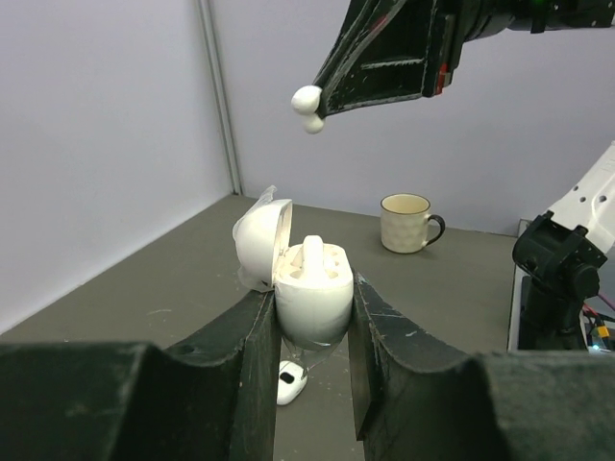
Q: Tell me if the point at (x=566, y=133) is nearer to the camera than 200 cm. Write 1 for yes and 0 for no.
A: 1
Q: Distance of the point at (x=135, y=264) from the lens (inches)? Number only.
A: 29.4
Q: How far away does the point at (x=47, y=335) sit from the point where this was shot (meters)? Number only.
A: 0.578
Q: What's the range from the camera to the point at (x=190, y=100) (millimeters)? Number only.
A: 897
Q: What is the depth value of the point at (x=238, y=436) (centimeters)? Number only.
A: 6.6
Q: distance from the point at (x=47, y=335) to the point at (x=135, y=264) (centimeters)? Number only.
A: 20.3
